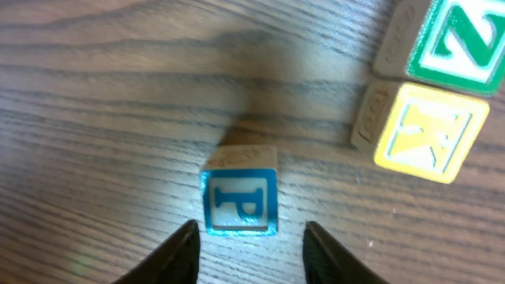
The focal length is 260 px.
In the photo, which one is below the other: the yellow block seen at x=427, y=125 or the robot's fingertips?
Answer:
The robot's fingertips.
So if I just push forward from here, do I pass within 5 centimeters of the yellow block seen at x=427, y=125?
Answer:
No.
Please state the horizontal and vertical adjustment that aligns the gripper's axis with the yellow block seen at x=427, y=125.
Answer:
6.0 centimeters right, then 4.0 centimeters up.
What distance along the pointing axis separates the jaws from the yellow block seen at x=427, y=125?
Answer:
0.9 centimeters.
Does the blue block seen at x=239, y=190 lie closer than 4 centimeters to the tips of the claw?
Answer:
Yes.
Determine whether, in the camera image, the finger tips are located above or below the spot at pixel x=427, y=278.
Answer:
Above.
